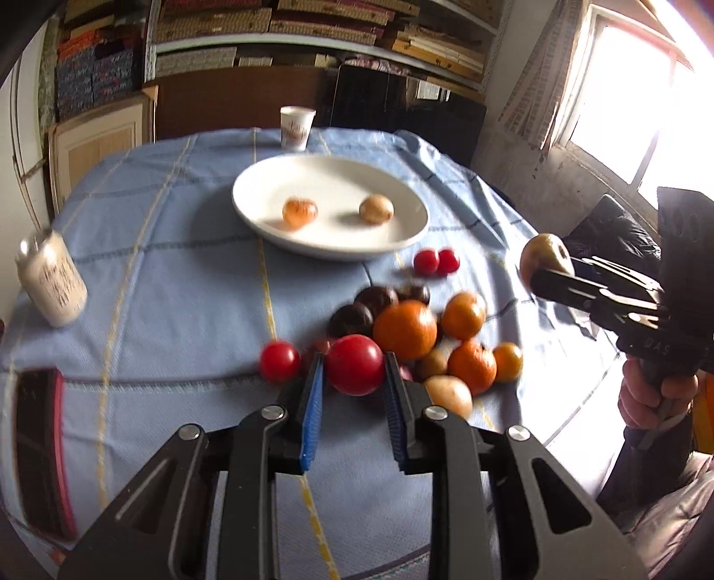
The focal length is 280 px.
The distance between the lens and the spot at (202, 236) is 279mm.
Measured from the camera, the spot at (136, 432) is 133mm away.
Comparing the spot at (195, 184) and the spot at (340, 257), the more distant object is the spot at (195, 184).
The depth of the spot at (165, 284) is 226mm.
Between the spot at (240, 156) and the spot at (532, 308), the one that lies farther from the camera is the spot at (240, 156).
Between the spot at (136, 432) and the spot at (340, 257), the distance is 240mm.
